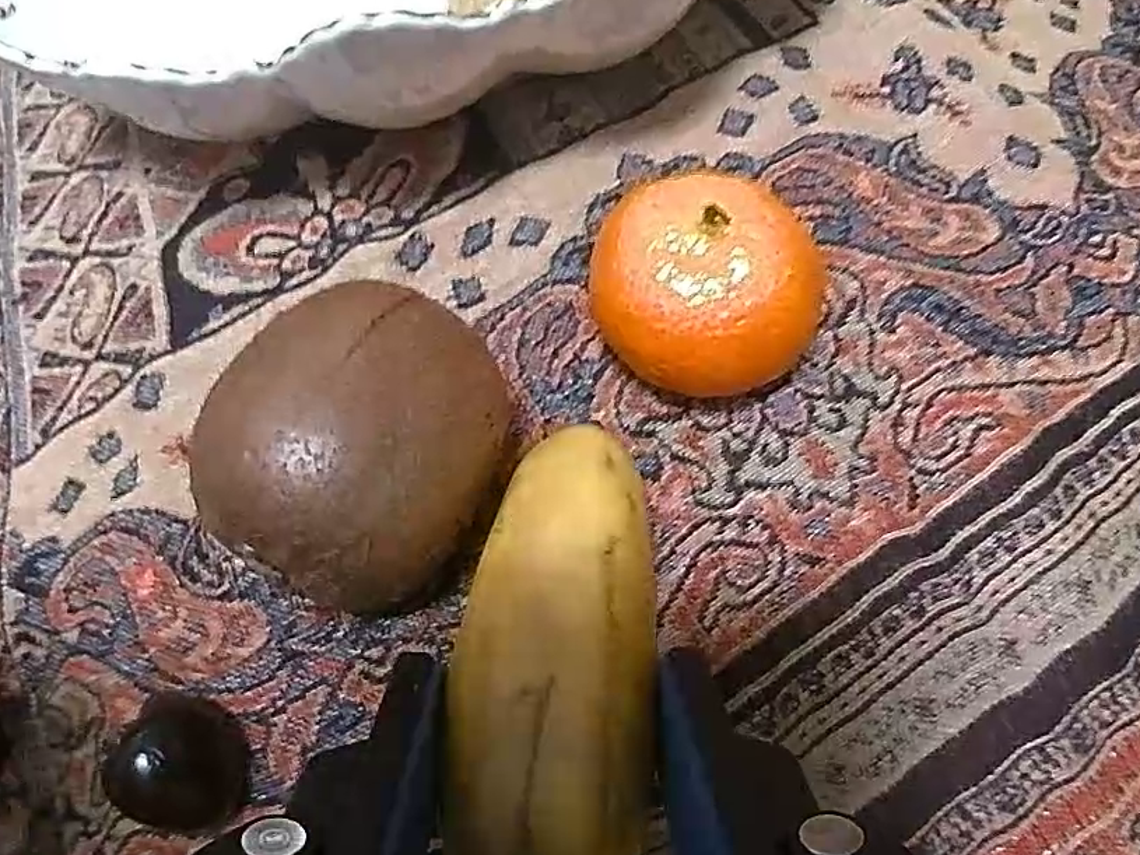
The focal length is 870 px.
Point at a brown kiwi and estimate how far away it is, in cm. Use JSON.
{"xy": [354, 451], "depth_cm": 13.9}
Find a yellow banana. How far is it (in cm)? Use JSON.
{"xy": [557, 689], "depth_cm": 11.1}
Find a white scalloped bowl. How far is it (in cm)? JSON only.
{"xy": [200, 73], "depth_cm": 16.5}
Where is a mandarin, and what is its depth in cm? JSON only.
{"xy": [707, 286], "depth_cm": 15.5}
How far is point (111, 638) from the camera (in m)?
0.174
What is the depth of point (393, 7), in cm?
24.4
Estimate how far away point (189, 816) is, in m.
0.142
